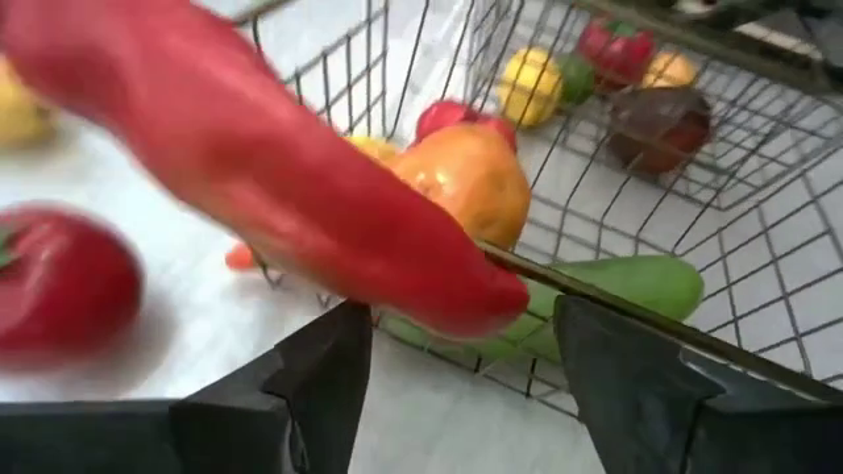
Looking at this image, would you say the gripper sits to the right of the lemon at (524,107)? -> No.
Looking at this photo, which direction (right or left) should the gripper shift to line up with the red tomato at (71,278)? -> left
Going by the picture alone, is the lemon up or down from the red tomato at (71,278)? One word. -> up
If the gripper picked up the red tomato at (71,278), would it bring it closer to the camera or farther from the camera to place it at the lemon? -> farther
